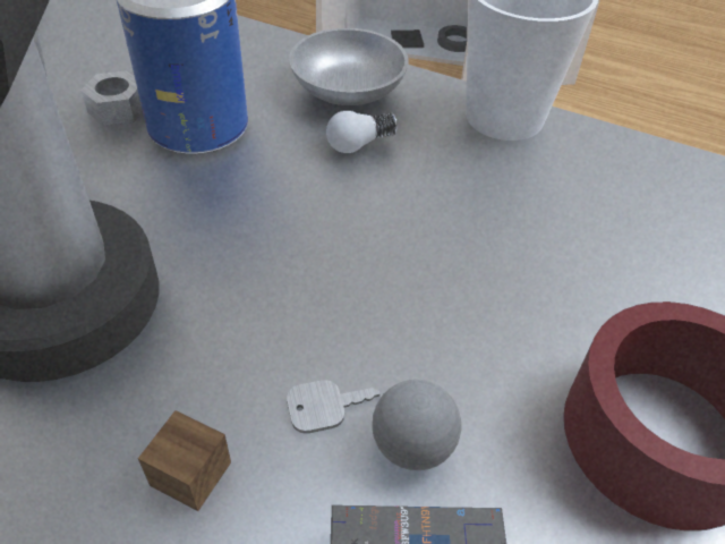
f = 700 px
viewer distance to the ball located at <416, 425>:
31.4 cm
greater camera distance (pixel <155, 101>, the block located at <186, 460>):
pixel <155, 101>
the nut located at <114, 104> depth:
50.8 cm
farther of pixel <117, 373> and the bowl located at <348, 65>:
the bowl located at <348, 65>
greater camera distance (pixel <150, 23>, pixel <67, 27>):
pixel <67, 27>
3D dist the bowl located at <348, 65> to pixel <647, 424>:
36.5 cm
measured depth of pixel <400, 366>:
38.3 cm
